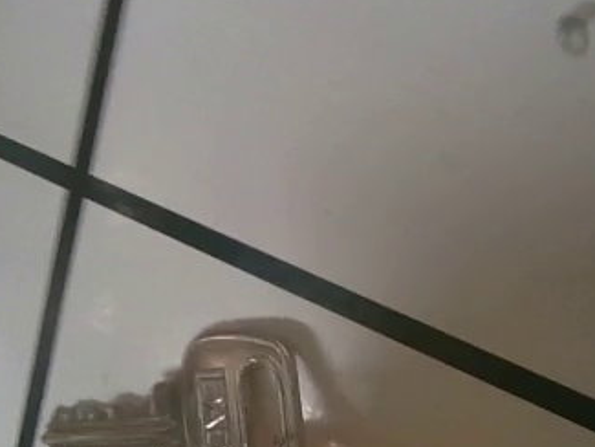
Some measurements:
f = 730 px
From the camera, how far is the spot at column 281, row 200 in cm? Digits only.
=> 10.2
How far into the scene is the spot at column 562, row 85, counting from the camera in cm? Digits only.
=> 8.5
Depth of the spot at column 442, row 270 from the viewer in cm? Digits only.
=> 9.4
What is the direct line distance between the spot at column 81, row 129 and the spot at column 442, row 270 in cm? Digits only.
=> 6.0
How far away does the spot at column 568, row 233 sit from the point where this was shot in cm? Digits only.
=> 8.8
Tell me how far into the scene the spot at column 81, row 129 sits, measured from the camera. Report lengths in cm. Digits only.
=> 11.3
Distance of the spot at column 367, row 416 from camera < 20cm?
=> Yes.
